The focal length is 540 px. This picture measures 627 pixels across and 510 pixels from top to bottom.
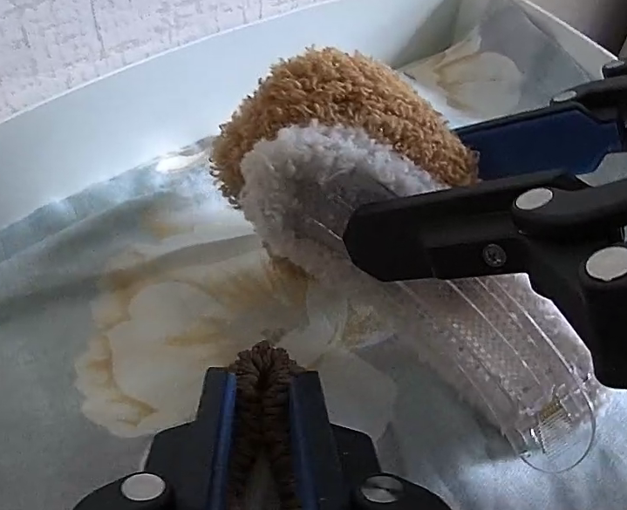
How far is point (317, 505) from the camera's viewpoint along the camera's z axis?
7.9 centimetres

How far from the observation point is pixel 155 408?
0.151 metres

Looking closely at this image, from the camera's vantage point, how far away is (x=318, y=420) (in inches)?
3.95

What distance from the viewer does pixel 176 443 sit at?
9.5cm

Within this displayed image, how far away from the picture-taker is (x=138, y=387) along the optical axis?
155mm

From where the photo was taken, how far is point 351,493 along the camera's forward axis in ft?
0.265

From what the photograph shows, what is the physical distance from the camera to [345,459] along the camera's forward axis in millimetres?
92

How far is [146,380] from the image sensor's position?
0.157 m

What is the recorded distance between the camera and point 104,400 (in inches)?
5.91
